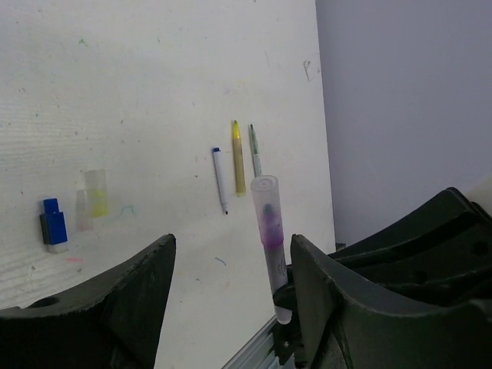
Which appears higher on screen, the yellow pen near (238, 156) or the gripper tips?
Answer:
the yellow pen near (238, 156)
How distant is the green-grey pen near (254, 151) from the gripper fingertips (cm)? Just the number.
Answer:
31.7
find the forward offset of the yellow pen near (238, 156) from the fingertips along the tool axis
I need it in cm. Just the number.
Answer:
22.6
